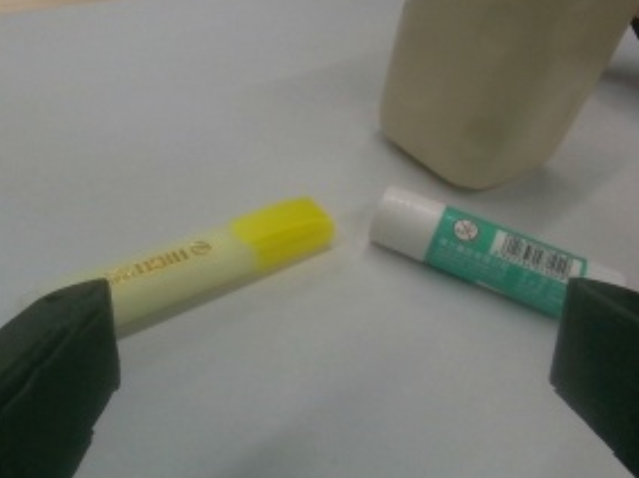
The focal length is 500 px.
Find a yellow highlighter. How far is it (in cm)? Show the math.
Position in the image: (271, 237)
Edges: (195, 235), (215, 291)
Size in pixels = sqrt((215 - 195)**2 + (291 - 235)**2) = 59 px
True size ~ 2.3 cm
Depth = focal length * true size / size in pixels = 500 * 2.3 / 59 = 19.5 cm
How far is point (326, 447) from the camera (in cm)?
15.3
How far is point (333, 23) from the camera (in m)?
0.403
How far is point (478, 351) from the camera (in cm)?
18.5
